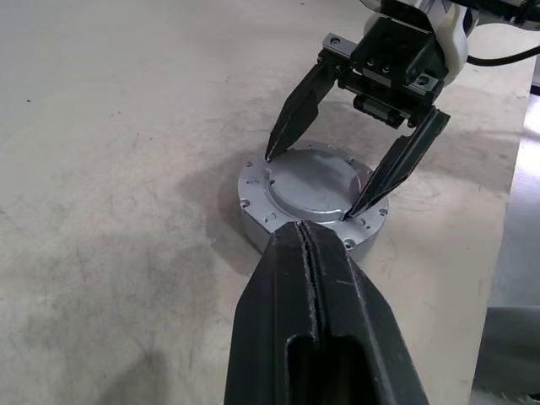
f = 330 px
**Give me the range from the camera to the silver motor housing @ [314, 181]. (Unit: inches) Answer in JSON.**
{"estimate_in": 7.7}

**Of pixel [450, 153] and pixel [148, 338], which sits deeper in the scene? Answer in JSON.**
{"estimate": "pixel [450, 153]"}

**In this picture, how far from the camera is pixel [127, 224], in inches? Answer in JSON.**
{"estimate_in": 8.5}

